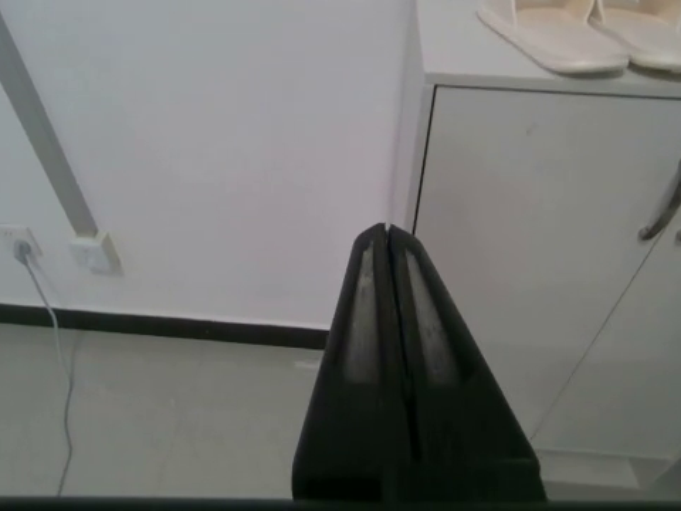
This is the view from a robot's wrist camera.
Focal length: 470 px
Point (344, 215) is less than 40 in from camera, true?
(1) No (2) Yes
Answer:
(2) Yes
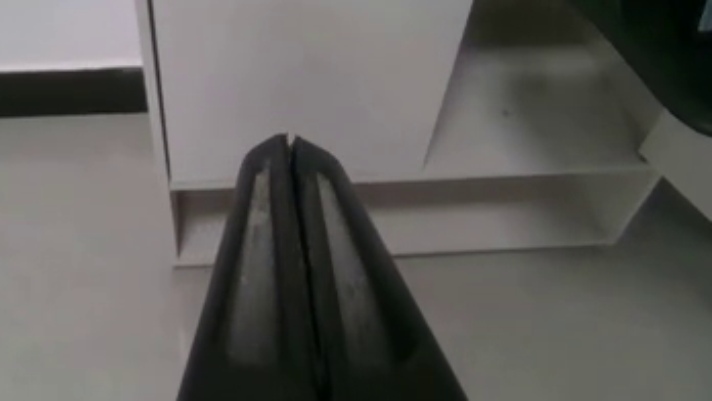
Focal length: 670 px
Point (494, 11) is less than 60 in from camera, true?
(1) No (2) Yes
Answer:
(2) Yes
